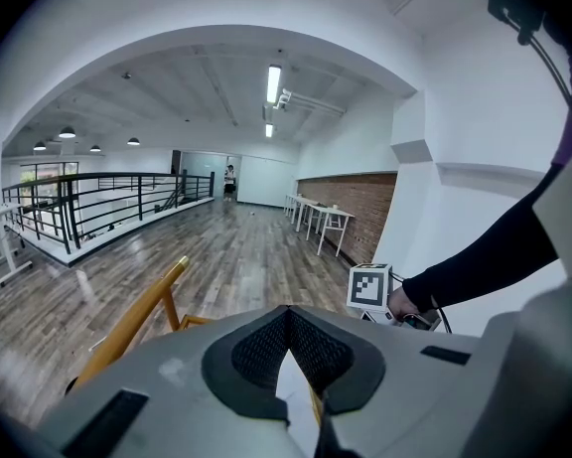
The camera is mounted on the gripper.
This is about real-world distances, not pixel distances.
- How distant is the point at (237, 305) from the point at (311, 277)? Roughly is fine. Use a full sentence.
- The 3D distance between the point at (311, 277) and the point at (237, 305) comes to 0.9 metres.
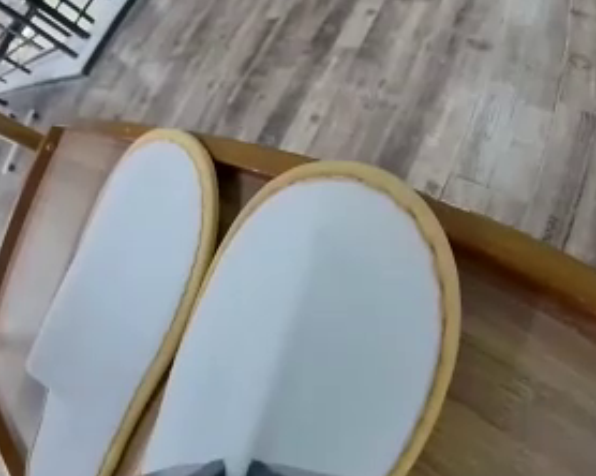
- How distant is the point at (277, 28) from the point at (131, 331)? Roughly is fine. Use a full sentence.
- The 3D distance between the point at (131, 331) and the point at (277, 28) comes to 1.4 metres.
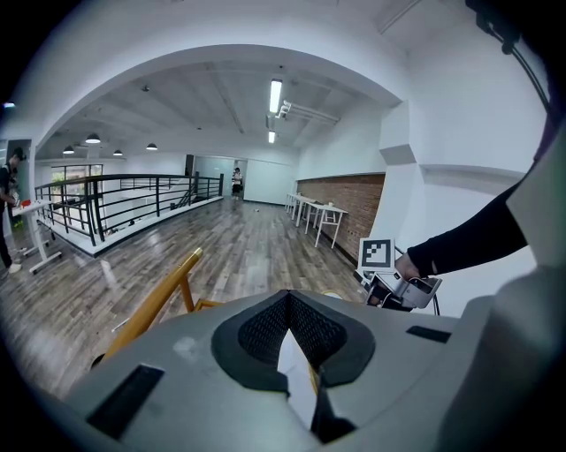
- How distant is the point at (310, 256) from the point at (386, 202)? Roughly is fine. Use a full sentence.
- The 3D distance between the point at (386, 202) and the point at (310, 256) comes to 1.3 metres.
